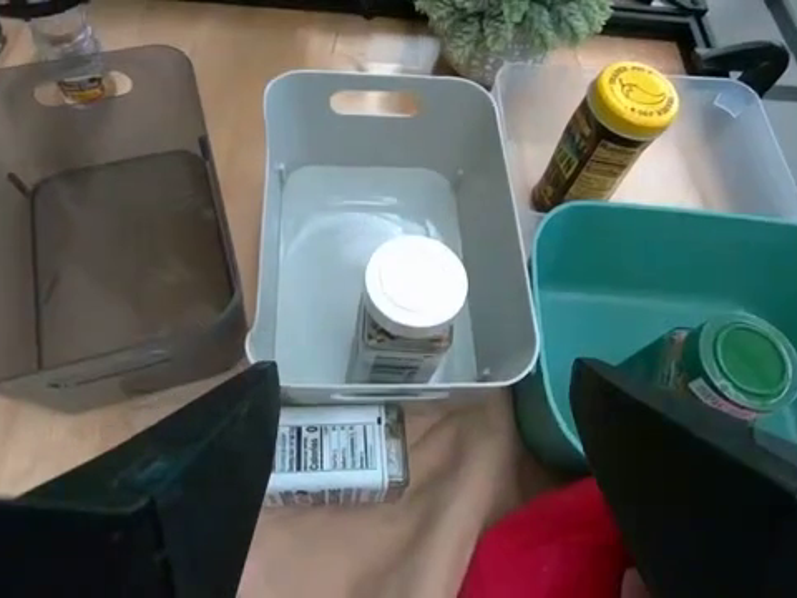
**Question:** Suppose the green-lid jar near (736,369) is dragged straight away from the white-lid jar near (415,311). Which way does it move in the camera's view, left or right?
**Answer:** right

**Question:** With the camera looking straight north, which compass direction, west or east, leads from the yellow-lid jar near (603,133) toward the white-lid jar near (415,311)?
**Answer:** west

